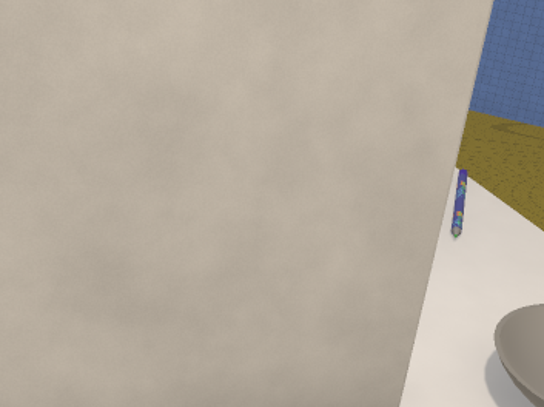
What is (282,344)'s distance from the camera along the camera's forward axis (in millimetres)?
408

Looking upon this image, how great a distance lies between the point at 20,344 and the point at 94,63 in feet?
0.389

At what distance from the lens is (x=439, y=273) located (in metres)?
0.604

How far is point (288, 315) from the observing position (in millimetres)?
402

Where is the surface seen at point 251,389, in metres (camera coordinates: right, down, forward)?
(-0.009, 0.083, 0.413)

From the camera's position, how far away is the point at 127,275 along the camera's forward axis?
14.50 inches

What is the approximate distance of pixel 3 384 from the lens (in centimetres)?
37.3

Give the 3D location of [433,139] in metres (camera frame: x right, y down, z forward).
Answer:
(0.068, -0.027, 0.385)

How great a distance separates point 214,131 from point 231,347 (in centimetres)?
10.1

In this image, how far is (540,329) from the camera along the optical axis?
0.522m

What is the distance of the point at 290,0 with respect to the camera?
0.339 metres

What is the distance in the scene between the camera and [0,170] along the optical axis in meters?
0.334

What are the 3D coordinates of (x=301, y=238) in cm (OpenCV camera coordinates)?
(1.2, 1.4, 38.6)

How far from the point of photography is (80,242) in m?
0.356
